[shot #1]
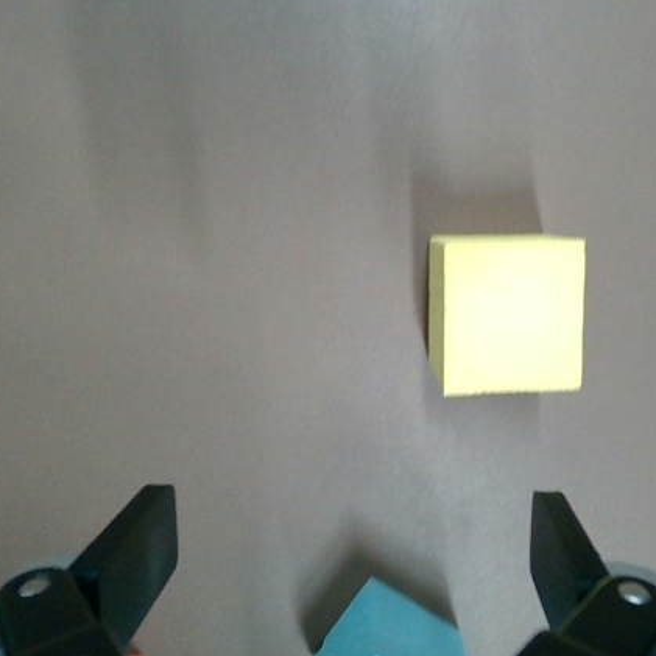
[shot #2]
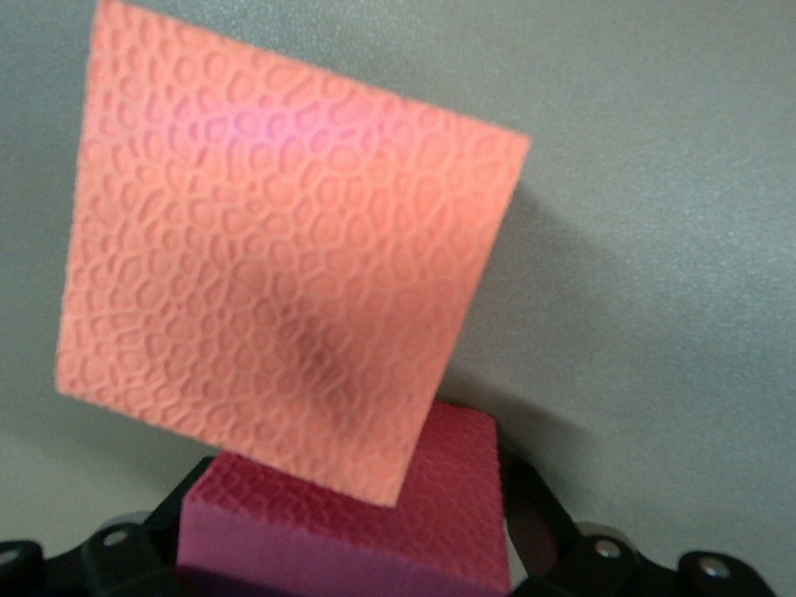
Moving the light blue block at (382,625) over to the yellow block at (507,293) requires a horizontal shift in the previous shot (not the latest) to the right.
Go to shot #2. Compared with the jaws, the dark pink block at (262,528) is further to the left in the image.
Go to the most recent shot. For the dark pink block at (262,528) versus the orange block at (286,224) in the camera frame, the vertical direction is down.
